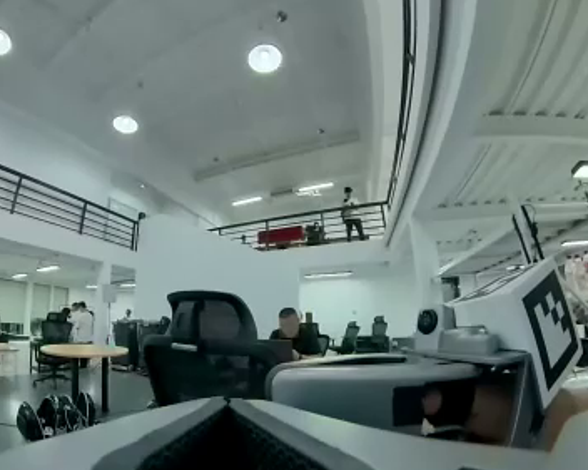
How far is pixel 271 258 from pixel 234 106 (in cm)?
391.3

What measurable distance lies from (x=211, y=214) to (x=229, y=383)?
937.0cm

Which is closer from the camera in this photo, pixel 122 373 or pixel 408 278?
pixel 122 373

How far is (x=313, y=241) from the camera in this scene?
6712mm

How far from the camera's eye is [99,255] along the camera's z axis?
451.3 cm

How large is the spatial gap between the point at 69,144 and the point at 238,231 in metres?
5.073

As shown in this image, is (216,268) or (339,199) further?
(339,199)

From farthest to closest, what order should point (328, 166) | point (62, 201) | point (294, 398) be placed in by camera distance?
point (328, 166)
point (62, 201)
point (294, 398)

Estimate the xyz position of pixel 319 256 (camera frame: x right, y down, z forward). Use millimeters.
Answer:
(631, 516, 6235)

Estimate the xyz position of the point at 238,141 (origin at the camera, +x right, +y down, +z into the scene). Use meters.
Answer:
(-1.516, -2.746, 7.140)

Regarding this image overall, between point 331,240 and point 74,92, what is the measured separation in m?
7.185

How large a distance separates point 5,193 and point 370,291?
8274 millimetres

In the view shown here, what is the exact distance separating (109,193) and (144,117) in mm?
2137

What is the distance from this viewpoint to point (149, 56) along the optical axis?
4.086 metres

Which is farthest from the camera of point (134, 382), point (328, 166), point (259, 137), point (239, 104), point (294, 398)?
point (328, 166)

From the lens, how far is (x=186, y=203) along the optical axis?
813.7 centimetres

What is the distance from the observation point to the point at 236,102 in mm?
5837

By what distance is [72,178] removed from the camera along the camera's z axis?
4.223 meters

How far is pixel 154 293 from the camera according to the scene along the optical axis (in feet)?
16.220

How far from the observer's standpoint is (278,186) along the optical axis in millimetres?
9427

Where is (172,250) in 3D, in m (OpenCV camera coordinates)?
(-2.688, 0.287, 5.216)

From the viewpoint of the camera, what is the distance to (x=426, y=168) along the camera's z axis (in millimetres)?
2487

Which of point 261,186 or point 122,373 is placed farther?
point 261,186
